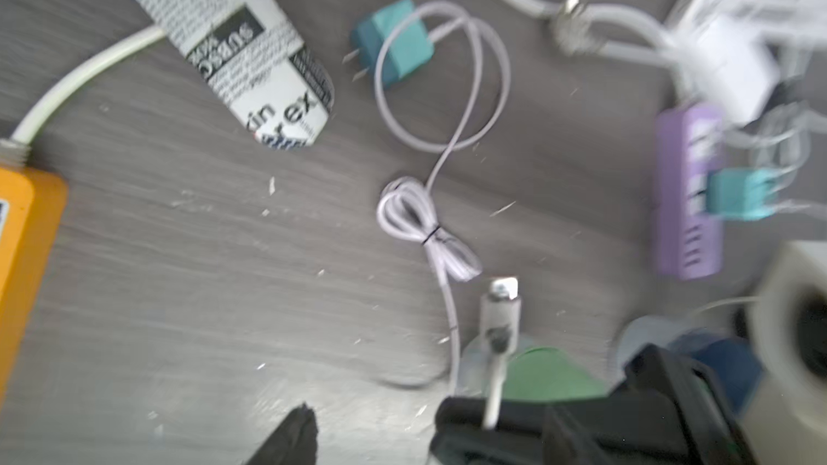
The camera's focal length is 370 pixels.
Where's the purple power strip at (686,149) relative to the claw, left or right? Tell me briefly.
Right, no doubt.
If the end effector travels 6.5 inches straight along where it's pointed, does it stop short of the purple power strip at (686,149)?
yes
